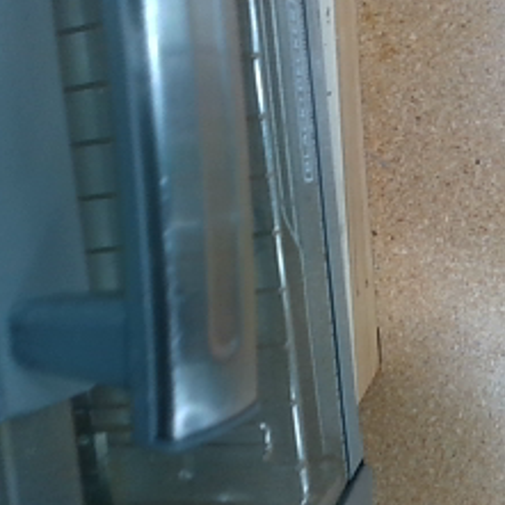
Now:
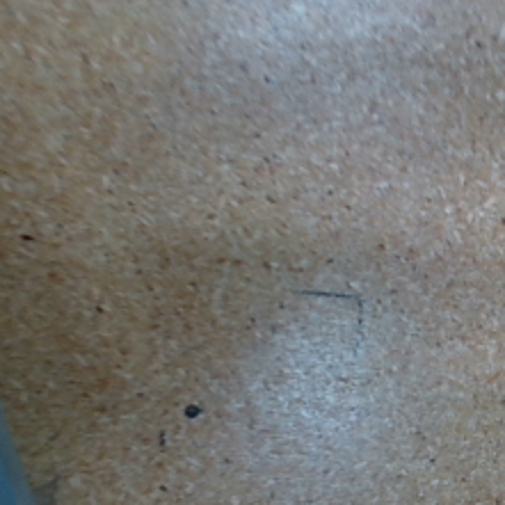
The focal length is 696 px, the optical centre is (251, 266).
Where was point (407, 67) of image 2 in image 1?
out of view
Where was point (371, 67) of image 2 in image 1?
out of view
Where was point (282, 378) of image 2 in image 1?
out of view
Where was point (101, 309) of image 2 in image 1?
out of view
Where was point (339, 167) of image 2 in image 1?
out of view
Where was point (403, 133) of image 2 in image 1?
out of view
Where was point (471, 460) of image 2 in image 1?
out of view
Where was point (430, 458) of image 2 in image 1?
out of view
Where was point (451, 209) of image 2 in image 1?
out of view
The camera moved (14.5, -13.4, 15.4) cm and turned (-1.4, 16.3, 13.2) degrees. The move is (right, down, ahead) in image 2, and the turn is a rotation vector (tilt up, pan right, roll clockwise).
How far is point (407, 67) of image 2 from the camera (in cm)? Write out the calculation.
Match in image 1: out of view, so can't triangulate
Depth ≈ 16.4 cm
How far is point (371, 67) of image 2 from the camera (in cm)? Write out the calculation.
Match in image 1: out of view, so can't triangulate
Depth ≈ 16.4 cm
